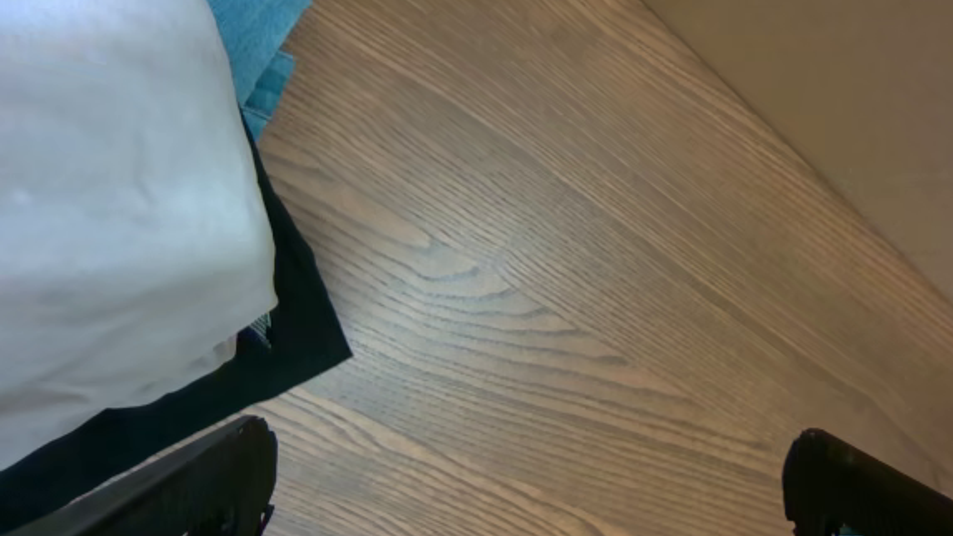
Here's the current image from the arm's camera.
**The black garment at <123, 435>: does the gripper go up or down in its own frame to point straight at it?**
Move down.

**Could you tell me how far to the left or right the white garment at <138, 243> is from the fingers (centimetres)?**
Probably 14.3 centimetres left.

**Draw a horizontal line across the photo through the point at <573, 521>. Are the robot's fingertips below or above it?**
In the photo, the robot's fingertips are above the point at <573, 521>.

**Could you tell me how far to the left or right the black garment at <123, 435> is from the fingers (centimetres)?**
Probably 20.2 centimetres left.

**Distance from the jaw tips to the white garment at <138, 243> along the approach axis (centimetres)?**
10.5 centimetres along the approach axis.

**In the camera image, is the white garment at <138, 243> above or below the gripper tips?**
In the camera image, the white garment at <138, 243> is above the gripper tips.

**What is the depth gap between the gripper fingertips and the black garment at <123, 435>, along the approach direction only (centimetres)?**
The black garment at <123, 435> is 12.6 centimetres ahead.

